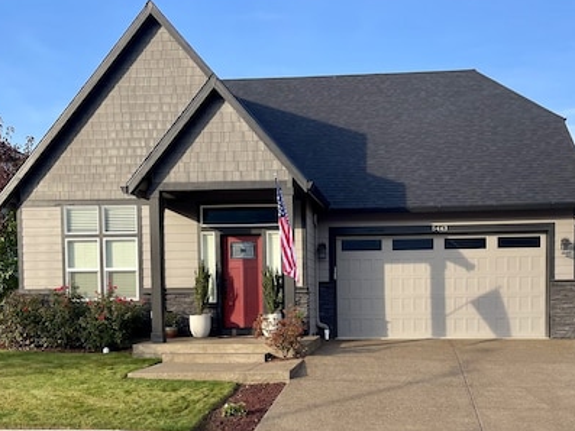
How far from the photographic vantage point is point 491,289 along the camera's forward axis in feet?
43.5

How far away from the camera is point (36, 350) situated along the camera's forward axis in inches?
496

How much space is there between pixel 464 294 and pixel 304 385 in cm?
583

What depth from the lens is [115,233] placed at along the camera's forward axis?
45.4 feet

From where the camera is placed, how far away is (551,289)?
1291 cm

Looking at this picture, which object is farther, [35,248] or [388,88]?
[388,88]

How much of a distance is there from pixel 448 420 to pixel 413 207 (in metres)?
6.77

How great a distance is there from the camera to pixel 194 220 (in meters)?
13.3

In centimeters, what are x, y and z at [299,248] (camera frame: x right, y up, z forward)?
(24, -65, 1214)

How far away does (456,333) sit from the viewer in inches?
526

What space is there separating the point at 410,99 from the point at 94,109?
8.12 metres

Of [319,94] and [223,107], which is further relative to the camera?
[319,94]

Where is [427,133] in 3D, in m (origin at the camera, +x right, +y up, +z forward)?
(3.60, 2.10, 15.21)

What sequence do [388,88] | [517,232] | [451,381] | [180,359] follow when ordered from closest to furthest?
[451,381], [180,359], [517,232], [388,88]

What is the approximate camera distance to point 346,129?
621 inches

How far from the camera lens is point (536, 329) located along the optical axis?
13.0m

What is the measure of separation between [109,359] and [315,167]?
254 inches

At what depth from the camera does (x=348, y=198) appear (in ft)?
45.3

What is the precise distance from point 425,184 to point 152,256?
6291mm

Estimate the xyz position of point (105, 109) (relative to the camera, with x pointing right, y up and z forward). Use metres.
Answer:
(-4.00, 2.36, 13.92)

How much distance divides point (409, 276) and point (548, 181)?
3.84 meters

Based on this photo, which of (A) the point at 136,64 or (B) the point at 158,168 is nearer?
(B) the point at 158,168

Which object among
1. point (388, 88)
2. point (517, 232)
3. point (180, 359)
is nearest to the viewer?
point (180, 359)
